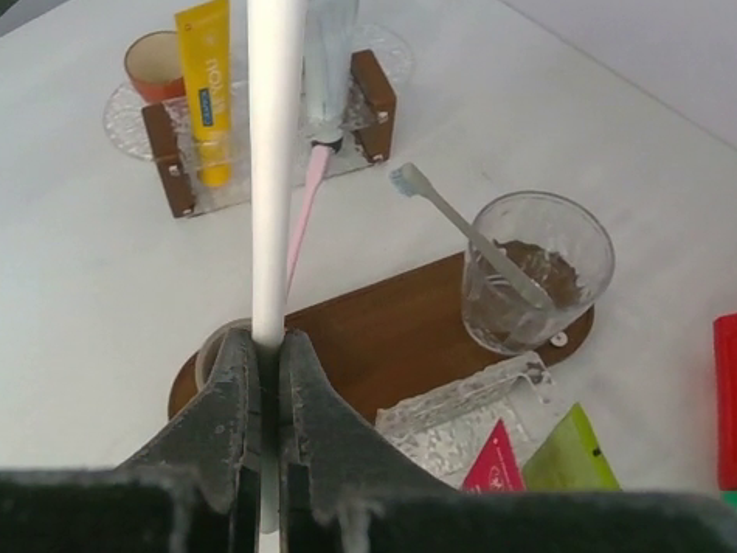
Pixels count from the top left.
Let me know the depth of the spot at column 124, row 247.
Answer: Roughly 52.5 centimeters.
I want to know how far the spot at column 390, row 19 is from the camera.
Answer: It's roughly 67.1 centimeters from the lens.
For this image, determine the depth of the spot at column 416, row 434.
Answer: I'd say 46.2 centimeters.
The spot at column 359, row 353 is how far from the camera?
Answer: 46.5 centimeters, roughly.
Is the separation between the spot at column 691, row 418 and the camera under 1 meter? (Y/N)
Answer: Y
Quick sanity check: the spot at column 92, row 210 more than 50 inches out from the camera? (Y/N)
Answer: N
